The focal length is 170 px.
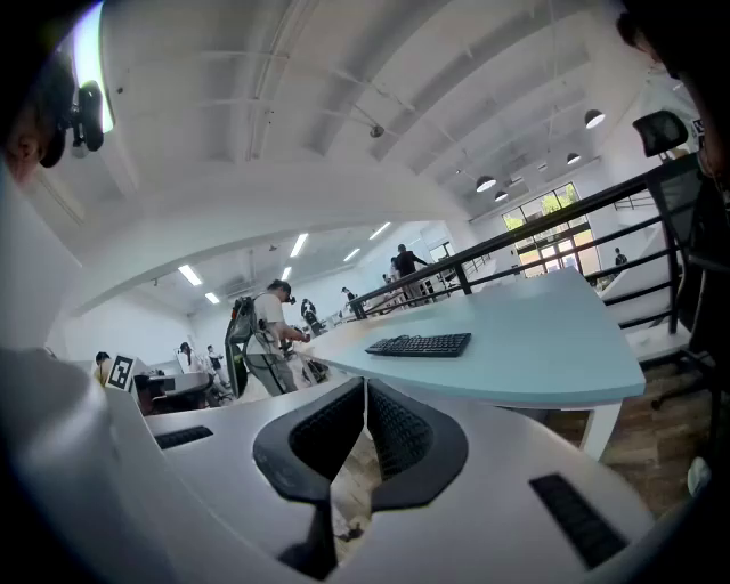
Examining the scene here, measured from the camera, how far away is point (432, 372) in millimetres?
424

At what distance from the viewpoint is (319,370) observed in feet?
9.459

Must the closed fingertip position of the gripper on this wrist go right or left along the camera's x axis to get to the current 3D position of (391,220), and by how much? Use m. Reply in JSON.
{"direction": "right", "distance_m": 0.510}

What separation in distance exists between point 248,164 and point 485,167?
5923 millimetres

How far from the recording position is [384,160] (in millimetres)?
3400

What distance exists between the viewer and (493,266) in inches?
229.79

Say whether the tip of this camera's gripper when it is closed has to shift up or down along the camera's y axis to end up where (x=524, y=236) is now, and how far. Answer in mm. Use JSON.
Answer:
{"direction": "up", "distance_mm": 385}

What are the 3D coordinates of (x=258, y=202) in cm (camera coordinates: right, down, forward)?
(-139.3, -116.9, 183.9)

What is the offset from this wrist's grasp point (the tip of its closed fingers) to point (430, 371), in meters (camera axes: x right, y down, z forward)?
(0.180, 0.160, 0.327)

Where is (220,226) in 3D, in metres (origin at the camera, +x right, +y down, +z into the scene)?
(-1.681, -0.773, 1.550)

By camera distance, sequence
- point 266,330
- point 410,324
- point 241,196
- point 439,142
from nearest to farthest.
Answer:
1. point 410,324
2. point 266,330
3. point 241,196
4. point 439,142

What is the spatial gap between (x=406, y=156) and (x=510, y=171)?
151.02 inches

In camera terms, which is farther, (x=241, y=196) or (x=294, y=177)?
(x=294, y=177)

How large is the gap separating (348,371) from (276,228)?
1.980 metres

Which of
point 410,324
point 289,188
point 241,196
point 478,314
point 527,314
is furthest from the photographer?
point 289,188

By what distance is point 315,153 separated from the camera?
247.2cm

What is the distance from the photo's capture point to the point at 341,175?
274.5cm

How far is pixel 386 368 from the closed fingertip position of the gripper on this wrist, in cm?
50.2

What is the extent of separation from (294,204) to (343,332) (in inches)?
73.54

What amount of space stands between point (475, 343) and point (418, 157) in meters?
4.709

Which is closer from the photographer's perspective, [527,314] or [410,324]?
[527,314]

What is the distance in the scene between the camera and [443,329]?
683 mm

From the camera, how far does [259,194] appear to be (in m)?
1.854

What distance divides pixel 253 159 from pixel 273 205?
88.8 centimetres

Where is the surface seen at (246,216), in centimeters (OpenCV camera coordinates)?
(-145.9, -94.1, 173.8)

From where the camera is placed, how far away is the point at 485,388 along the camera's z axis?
27.7 cm

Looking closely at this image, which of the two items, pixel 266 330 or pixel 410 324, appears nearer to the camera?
pixel 410 324
